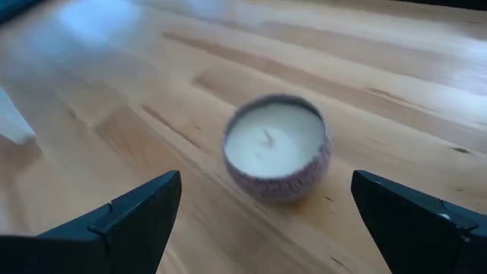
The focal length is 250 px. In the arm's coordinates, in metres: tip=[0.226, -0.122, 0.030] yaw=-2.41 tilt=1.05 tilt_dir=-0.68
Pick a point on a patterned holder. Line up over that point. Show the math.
Patterned holder: at (283, 189)
Where the gripper would land: (288, 216)
Error right in the image ≈ 0.002 m
Error up in the image ≈ 0.005 m
Image right, in the arm's axes = (cos(yaw), sin(yaw)) = (cos(-2.41), sin(-2.41)) = (-0.744, -0.668)
Image up, in the arm's axes = (-sin(yaw), cos(yaw)) = (0.668, -0.744)
Move = error right × image right + error up × image up = 0.002 × (-0.744, -0.668) + 0.005 × (0.668, -0.744) = (0.002, -0.005) m
Target = tip + move = (0.226, -0.122) + (0.002, -0.005) = (0.228, -0.127) m
Length of the move = √(0.002² + (-0.005)²) = 0.005 m
Lined up before the move (within 0.02 m)? 0.005 < 0.02, so yes
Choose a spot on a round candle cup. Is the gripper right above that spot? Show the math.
Round candle cup: at (276, 140)
Where the gripper would land: (288, 216)
Error right in the image ≈ 0.001 m
Error up in the image ≈ 0.033 m
Image right, in the arm's axes = (cos(yaw), sin(yaw)) = (cos(-2.41), sin(-2.41)) = (-0.744, -0.668)
Image up, in the arm's axes = (-sin(yaw), cos(yaw)) = (0.668, -0.744)
Move = error right × image right + error up × image up = 0.001 × (-0.744, -0.668) + 0.033 × (0.668, -0.744) = (0.021, -0.025) m
Target = tip + move = (0.226, -0.122) + (0.021, -0.025) = (0.247, -0.147) m
Length of the move = √(0.021² + (-0.025)²) = 0.033 m
Lined up (within 0.02 m)? 0.033 ≥ 0.02, so no
